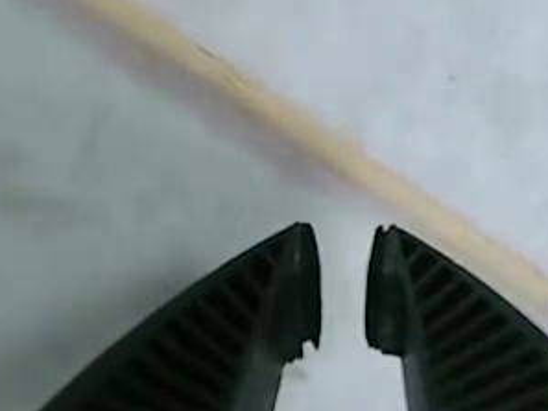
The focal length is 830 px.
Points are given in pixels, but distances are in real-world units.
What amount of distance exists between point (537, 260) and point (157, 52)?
0.283 feet

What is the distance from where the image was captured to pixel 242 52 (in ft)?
0.52

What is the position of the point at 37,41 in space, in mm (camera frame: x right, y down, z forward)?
(-42, -29, 155)

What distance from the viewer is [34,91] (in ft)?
0.51

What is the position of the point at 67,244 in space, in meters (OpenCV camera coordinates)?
(-0.036, 0.007, 0.155)

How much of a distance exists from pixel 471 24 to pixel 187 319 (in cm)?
9.0

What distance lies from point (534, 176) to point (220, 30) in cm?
7.0

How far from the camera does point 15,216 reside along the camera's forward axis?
154 millimetres

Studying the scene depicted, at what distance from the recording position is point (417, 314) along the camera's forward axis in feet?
0.35

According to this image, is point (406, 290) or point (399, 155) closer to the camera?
point (406, 290)

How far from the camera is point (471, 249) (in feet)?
0.54

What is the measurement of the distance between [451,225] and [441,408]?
75mm

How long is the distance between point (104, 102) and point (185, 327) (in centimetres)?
6.1

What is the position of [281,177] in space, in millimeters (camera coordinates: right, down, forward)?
(1, -5, 160)

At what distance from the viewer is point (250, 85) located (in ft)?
0.52

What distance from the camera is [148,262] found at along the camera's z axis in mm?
157

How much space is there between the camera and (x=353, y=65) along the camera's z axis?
0.530 ft

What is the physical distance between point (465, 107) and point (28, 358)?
0.308 feet

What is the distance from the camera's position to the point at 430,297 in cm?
11.0

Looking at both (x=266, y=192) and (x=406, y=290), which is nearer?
(x=406, y=290)

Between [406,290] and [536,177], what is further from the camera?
[536,177]
